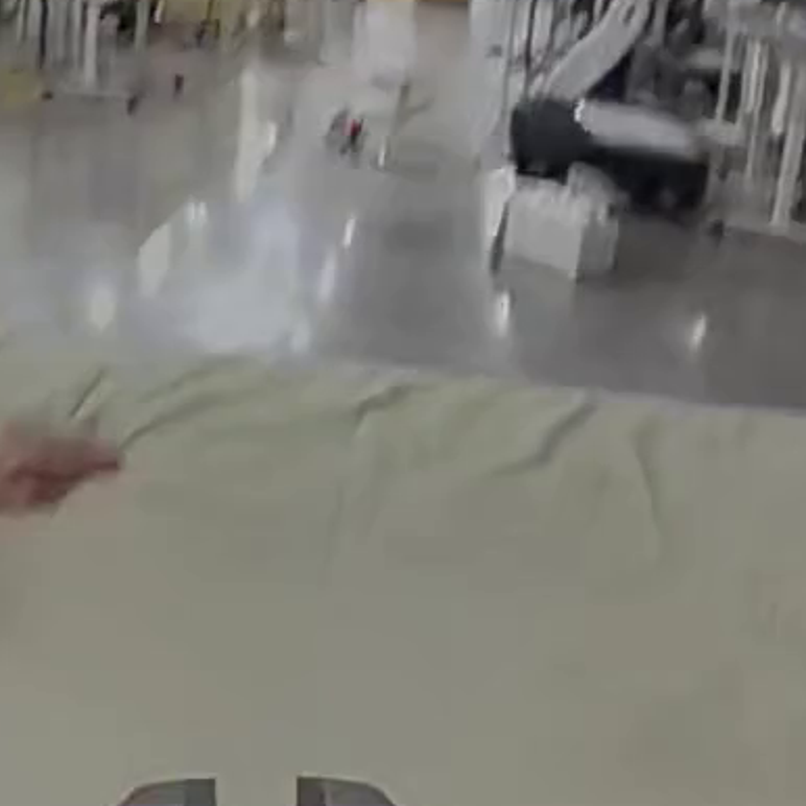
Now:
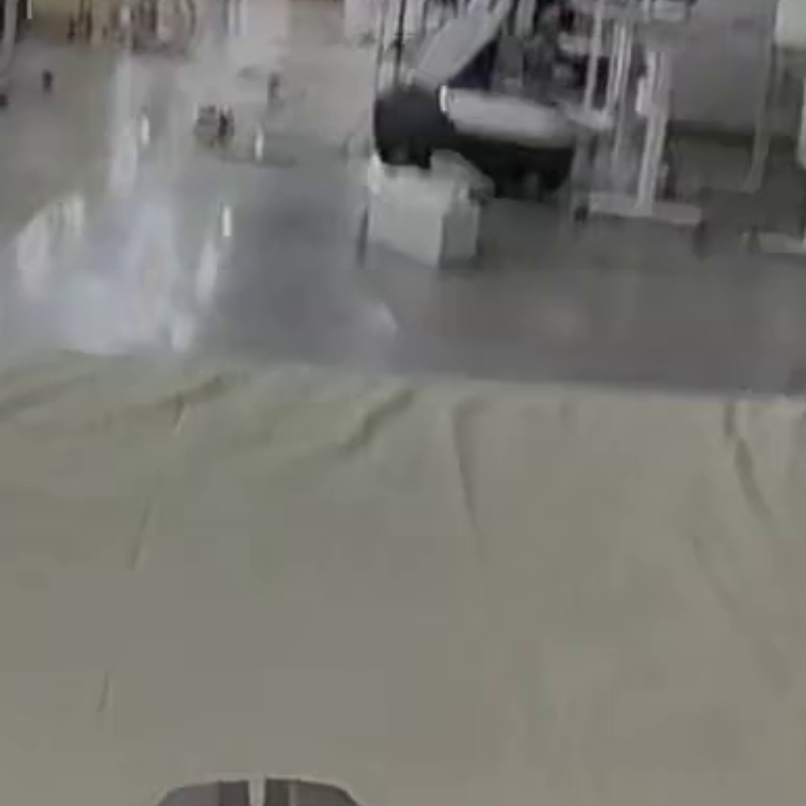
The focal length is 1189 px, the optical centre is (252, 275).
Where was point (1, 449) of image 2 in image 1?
[178, 454]
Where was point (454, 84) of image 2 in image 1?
[589, 96]
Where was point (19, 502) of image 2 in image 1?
[200, 508]
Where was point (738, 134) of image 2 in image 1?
out of view
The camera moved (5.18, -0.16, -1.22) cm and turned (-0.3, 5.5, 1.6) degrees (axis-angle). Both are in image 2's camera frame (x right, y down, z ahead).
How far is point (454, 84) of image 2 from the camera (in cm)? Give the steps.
Same point in image 1: (589, 96)
Lens distortion: too large to triangulate
Estimated depth ≈ 420.1 cm
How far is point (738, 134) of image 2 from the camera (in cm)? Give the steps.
Same point in image 1: out of view, so can't triangulate
Estimated depth ≈ 532.6 cm
